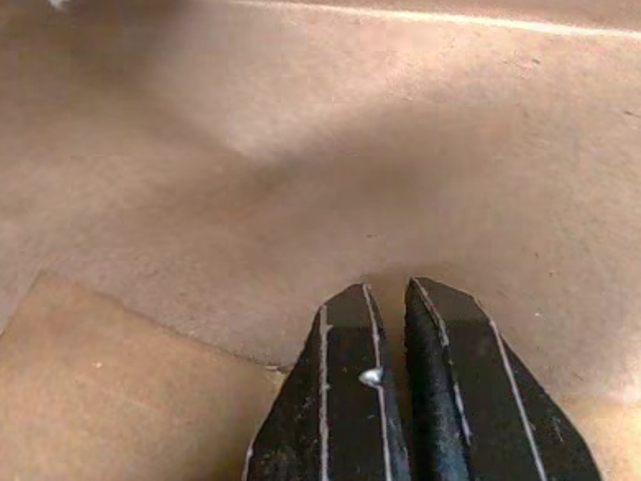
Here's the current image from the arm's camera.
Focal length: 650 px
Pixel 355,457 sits 6.3 cm from the camera.
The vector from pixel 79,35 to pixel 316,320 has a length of 8.7 cm.
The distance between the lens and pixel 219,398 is 9.2 cm.
